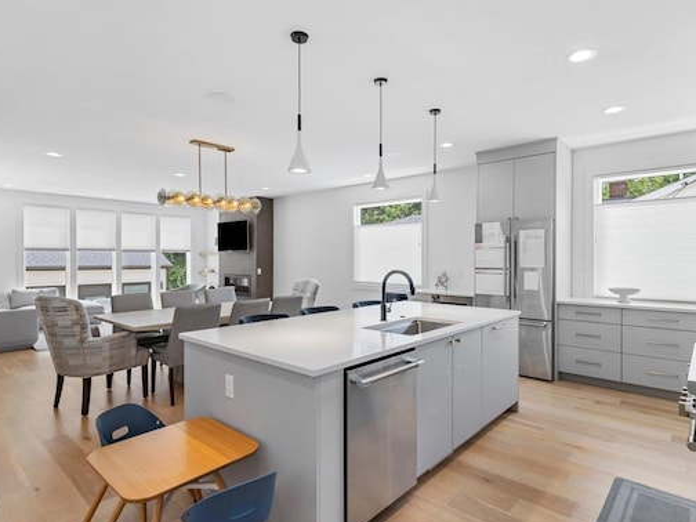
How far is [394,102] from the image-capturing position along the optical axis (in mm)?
3307

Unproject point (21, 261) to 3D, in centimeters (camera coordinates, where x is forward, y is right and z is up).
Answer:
(761, -616, -1)

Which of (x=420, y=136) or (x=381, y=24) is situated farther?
(x=420, y=136)

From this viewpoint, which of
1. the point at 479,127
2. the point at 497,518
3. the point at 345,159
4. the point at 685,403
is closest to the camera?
the point at 685,403

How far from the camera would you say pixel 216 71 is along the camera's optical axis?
276 cm

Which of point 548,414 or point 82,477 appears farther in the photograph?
point 548,414

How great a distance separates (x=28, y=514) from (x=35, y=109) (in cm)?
312

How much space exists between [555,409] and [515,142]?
283 cm

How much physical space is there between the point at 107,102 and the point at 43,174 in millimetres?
3831

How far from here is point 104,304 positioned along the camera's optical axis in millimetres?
8165

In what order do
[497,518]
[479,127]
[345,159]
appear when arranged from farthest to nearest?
[345,159], [479,127], [497,518]

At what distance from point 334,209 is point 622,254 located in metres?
4.61

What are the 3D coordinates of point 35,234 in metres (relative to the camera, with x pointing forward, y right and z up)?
(7.83, -6.08, 0.52)

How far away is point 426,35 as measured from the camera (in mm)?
2294

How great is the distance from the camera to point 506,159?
4599mm

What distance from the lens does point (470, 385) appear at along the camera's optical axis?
108 inches

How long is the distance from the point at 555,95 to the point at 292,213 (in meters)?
5.86

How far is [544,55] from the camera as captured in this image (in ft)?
8.27

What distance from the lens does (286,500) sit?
175cm

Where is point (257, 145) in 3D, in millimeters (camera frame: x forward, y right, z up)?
(4569, -1034, 1325)

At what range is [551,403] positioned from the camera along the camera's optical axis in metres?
3.62

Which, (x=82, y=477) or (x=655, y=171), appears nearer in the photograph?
(x=82, y=477)

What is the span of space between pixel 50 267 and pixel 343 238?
5905 mm
